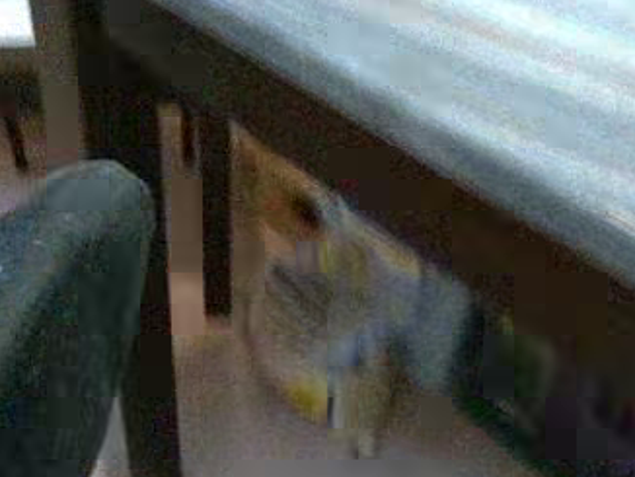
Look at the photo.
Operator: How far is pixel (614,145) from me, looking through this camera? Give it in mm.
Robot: 228
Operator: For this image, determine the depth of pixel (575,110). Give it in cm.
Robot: 24.2
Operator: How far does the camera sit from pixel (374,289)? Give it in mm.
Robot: 877
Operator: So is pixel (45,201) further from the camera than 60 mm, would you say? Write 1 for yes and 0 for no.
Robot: 1
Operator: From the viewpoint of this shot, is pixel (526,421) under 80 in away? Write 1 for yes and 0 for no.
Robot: 1
